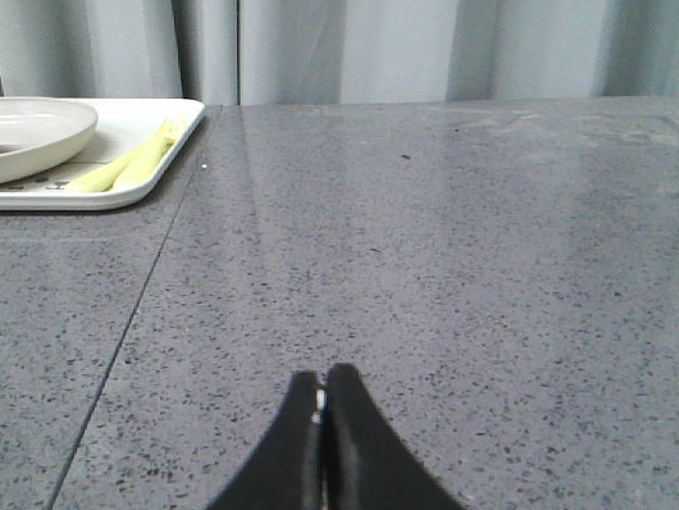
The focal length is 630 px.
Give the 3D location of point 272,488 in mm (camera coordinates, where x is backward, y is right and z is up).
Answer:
(-76, -8, -28)

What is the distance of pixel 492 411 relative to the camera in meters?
0.25

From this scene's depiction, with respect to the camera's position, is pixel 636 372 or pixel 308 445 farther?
pixel 636 372

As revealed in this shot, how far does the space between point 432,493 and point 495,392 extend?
0.19 metres

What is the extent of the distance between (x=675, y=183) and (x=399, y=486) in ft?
1.53

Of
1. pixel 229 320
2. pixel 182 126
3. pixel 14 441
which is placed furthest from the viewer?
pixel 182 126

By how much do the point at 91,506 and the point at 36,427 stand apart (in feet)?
0.16

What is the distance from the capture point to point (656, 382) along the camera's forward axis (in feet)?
0.87

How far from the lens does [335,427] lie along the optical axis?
0.298 feet

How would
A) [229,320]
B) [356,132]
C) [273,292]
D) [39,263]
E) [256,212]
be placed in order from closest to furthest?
[229,320], [273,292], [39,263], [256,212], [356,132]

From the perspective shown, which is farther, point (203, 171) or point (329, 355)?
point (203, 171)

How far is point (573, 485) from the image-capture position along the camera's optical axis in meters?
0.22

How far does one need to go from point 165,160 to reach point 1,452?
27.9cm

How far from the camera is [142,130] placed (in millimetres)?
578

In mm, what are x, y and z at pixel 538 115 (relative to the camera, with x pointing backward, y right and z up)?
(-646, 201, 141)

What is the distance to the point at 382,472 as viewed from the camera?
0.259 ft

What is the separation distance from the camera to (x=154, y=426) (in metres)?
0.24

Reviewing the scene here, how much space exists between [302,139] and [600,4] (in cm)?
36.3

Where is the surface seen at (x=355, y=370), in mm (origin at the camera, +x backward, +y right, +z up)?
(-111, 3, -20)

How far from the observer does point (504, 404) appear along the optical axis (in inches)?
9.94

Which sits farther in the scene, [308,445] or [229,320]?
[229,320]

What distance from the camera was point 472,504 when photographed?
20.9cm

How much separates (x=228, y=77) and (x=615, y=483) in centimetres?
57.1
